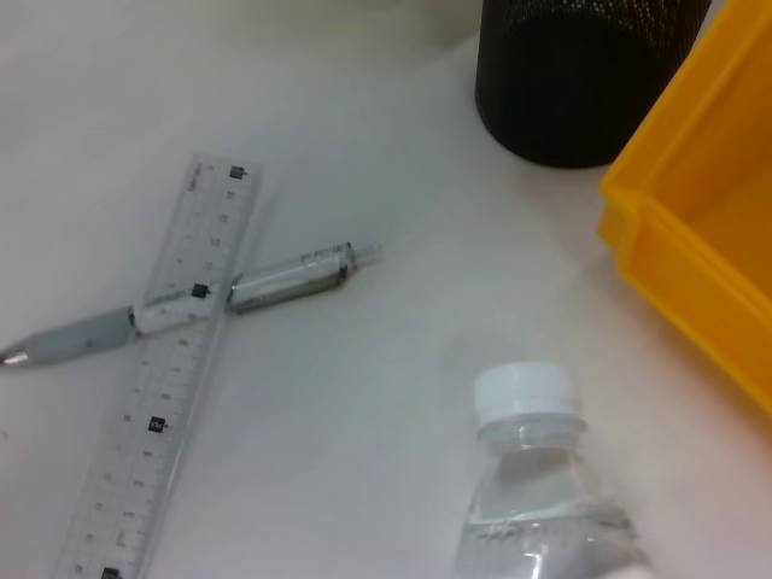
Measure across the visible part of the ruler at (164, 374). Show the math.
Physical span ≈ 2.7 cm
Edges: (134, 365), (202, 387)
Span in the image = √((202 − 134)² + (387 − 365)²) = 71 px
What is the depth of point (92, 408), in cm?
26.6
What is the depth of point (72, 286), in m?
0.288
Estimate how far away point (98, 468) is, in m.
0.256
